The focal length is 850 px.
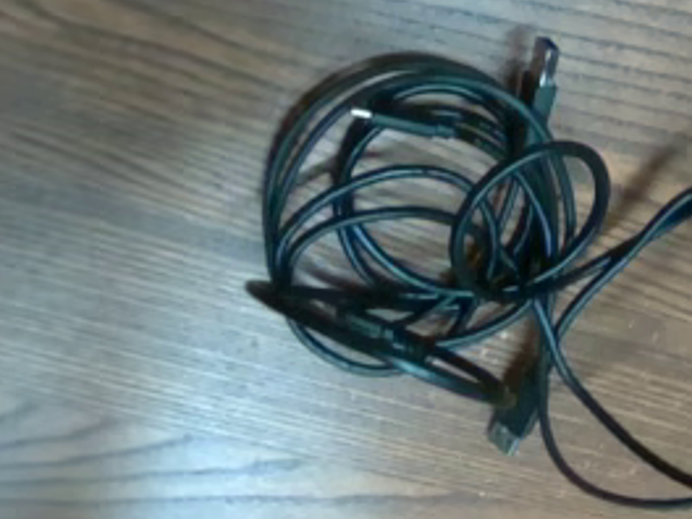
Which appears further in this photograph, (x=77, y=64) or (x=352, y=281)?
(x=352, y=281)

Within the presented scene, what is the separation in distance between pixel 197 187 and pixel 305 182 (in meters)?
0.039

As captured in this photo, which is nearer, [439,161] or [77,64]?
[77,64]

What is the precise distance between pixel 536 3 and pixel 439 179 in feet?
0.229

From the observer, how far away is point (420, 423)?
361 mm

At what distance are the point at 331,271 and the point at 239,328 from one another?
0.043 meters

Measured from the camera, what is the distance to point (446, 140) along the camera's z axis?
309 mm

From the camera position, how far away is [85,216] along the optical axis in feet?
1.009

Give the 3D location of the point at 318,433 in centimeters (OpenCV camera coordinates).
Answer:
(-1.1, 7.3, 35.8)

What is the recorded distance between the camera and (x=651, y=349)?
0.357 m

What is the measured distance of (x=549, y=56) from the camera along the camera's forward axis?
0.976 feet

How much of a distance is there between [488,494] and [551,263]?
11.9 cm

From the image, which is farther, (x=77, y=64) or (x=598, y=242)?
(x=598, y=242)

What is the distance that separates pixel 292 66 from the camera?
29.2 centimetres

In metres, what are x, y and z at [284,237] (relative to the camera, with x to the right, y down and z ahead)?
(-0.023, -0.008, 0.314)

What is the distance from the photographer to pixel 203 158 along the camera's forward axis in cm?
30.3

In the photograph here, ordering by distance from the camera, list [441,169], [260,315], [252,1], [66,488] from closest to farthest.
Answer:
1. [252,1]
2. [441,169]
3. [260,315]
4. [66,488]

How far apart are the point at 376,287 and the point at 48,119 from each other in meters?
0.133

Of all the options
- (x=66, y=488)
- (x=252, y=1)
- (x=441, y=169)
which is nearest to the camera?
(x=252, y=1)

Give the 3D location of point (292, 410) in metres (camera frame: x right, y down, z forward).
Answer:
(-0.022, 0.062, 0.351)

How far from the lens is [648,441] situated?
14.85 inches

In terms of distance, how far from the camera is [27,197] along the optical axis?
11.91 inches

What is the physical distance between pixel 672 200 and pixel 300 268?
0.479 ft
